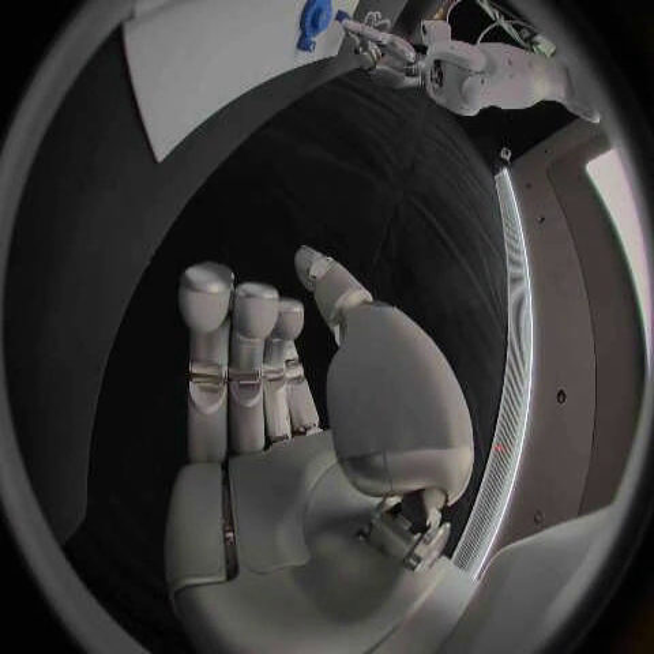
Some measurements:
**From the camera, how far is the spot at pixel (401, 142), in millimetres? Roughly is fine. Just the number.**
852

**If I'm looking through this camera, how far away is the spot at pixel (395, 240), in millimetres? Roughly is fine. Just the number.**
804

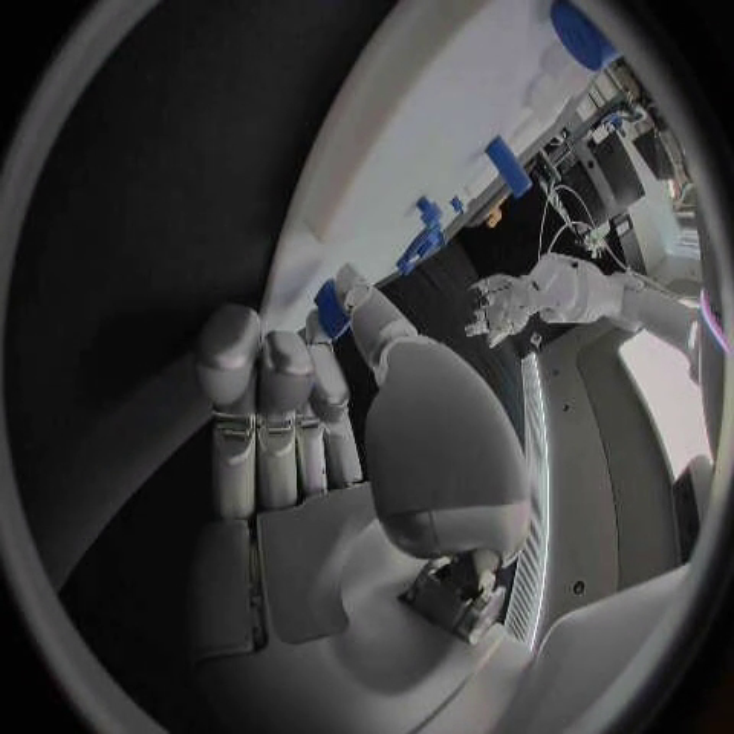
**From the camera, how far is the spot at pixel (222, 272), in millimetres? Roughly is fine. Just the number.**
74

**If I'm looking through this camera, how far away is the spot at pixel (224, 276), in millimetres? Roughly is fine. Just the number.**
76

